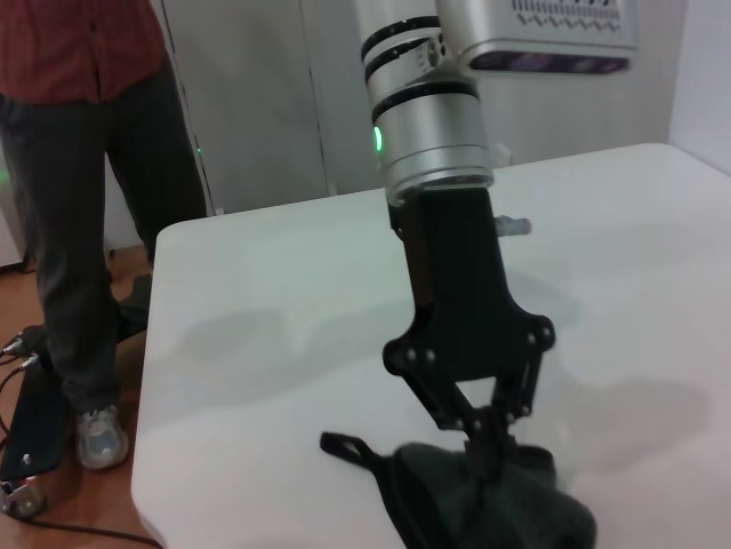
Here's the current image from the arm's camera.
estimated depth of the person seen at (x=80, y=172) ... 120.2 cm.
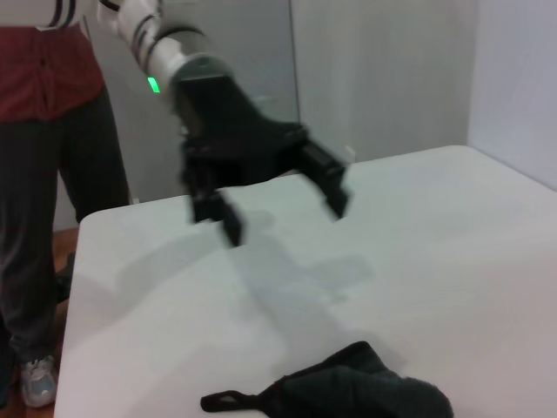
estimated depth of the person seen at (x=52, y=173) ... 123.6 cm.
